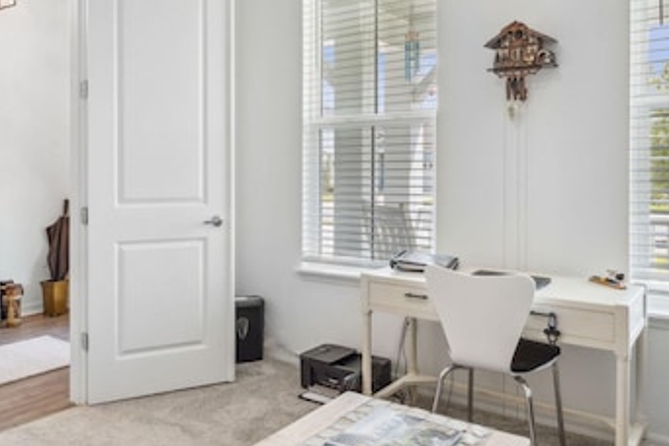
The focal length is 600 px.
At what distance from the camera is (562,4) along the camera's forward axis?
2677mm

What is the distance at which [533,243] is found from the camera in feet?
9.27

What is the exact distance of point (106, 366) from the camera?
3044 mm

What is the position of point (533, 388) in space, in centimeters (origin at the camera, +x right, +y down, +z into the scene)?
(90, 74, 284)

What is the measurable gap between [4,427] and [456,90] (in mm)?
2629

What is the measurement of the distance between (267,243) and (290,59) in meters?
1.15

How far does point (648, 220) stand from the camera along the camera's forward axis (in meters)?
2.63

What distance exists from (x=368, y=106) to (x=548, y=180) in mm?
1076

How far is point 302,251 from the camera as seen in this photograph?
3.65 m

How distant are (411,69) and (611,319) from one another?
5.32 feet

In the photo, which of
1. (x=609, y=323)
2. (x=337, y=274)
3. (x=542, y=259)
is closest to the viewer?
(x=609, y=323)

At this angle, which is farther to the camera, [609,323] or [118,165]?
[118,165]

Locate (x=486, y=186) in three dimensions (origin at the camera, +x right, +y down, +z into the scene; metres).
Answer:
(0.73, -0.18, 2.94)

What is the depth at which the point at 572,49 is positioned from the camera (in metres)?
2.67

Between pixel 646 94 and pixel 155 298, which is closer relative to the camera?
pixel 646 94

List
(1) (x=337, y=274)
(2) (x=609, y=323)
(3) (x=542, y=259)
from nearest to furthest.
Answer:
(2) (x=609, y=323) → (3) (x=542, y=259) → (1) (x=337, y=274)

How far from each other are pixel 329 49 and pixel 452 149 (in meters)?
1.01

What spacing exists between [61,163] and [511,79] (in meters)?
3.87

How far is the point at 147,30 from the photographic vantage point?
3046 millimetres

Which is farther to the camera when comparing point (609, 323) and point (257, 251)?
point (257, 251)

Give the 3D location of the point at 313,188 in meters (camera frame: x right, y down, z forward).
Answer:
(-0.13, -0.21, 3.60)

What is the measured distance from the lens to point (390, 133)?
10.8 ft

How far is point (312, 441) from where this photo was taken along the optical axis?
62.2 inches
